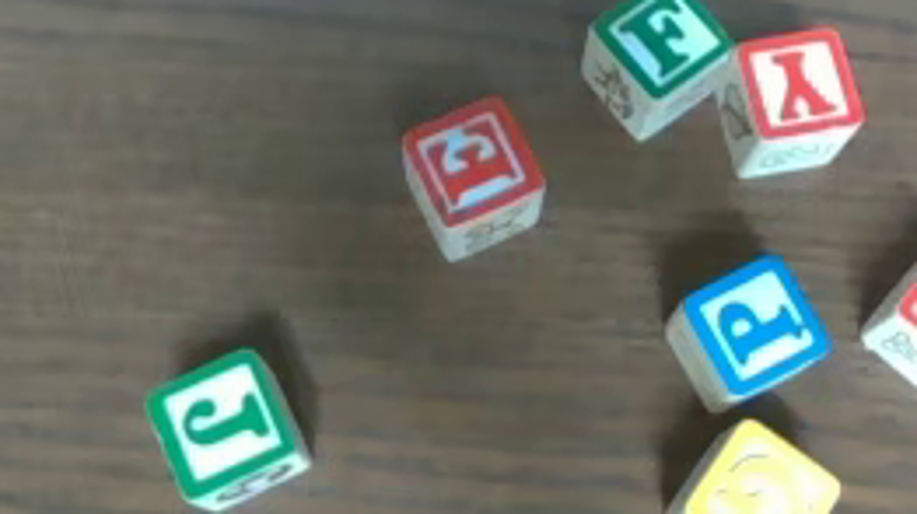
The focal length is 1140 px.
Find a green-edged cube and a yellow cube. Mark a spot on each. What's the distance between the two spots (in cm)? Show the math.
Green-edged cube: at (218, 414), depth ≈ 28.4 cm
Yellow cube: at (750, 508), depth ≈ 28.3 cm
Offset across the image ≈ 13.5 cm
Depth offset = 28.4 - 28.3 = 0.1 cm
Distance = sqrt(offset across the image^2 + depth offset^2) = sqrt(13.5^2 + 0.1^2) = 13.5 cm
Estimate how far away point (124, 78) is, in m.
0.340
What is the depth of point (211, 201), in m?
0.331
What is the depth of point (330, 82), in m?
0.342
